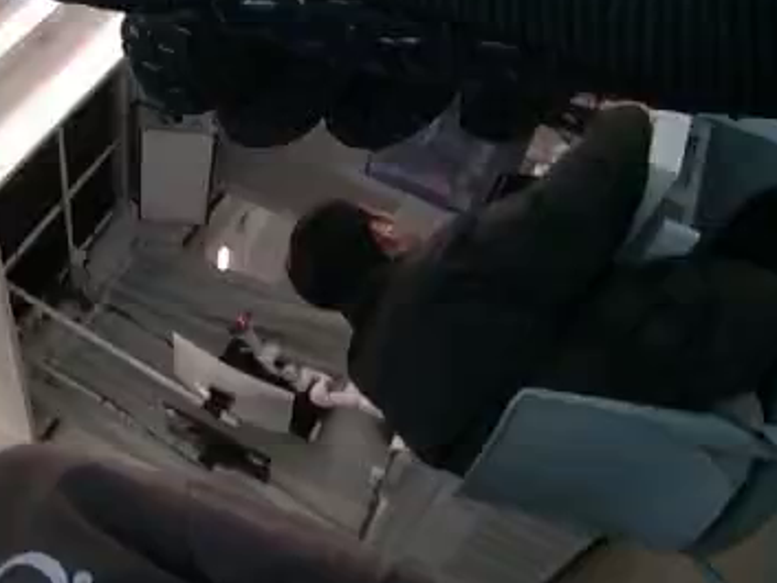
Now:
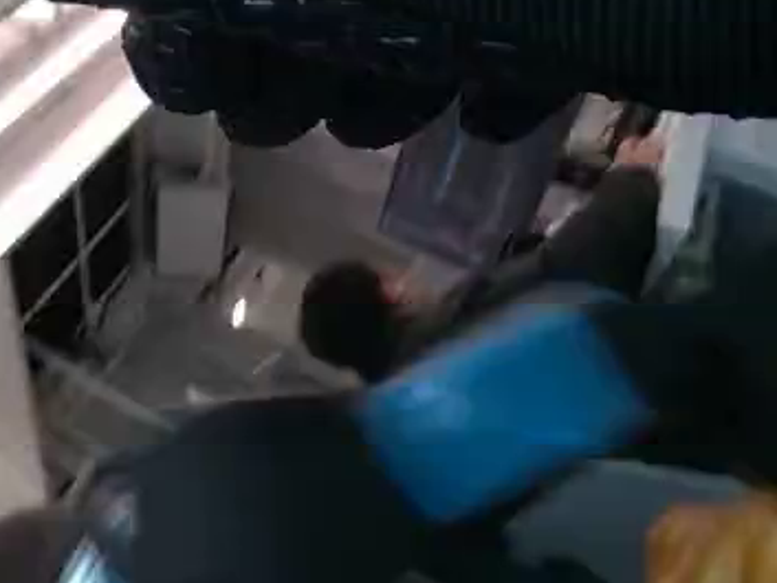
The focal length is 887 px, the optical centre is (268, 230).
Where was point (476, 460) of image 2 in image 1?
moved
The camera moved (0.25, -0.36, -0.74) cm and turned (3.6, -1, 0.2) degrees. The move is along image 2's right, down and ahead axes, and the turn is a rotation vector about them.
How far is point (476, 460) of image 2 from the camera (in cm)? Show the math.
Match in image 1: it moved, so can't triangulate
Estimated depth ≈ 16.0 cm
